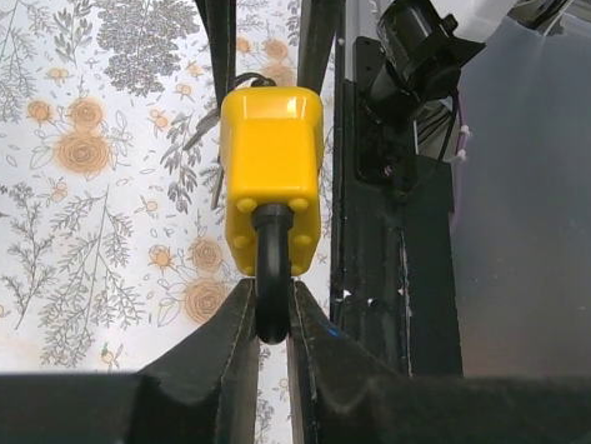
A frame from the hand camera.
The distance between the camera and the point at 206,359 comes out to eight centimetres.
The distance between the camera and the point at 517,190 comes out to fifty-eight centimetres.
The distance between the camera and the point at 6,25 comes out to forty-five centimetres.
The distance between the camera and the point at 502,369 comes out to forty-seven centimetres.
